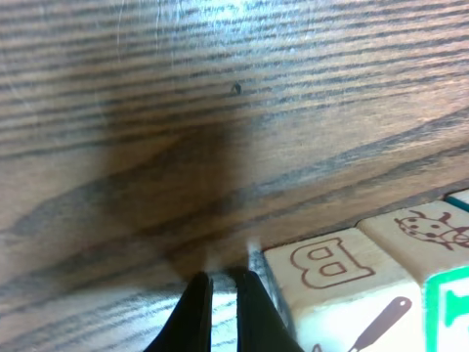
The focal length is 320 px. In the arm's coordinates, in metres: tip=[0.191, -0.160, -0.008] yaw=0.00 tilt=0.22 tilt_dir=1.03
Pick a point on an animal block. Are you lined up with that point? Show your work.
Animal block: pixel (430, 230)
Spot straight below the gripper: (216, 281)
Gap right in the image: about 0.057 m
Gap up in the image: about 0.022 m
Image right, in the arm's axes = (cos(yaw), sin(yaw)) = (cos(0.00), sin(0.00)) = (1.000, 0.000)
Image up, in the arm's axes = (-sin(yaw), cos(yaw)) = (0.000, 1.000)
Move = gap right * image right + gap up * image up = 0.057 * (1.000, 0.000) + 0.022 * (0.000, 1.000) = (0.057, 0.022) m
Goal = tip + move = (0.191, -0.160) + (0.057, 0.022) = (0.248, -0.138) m
Length of the move = sqrt(0.057^2 + 0.022^2) = 0.061 m
Lined up (within 0.02 m)? 0.061 >= 0.02, so no
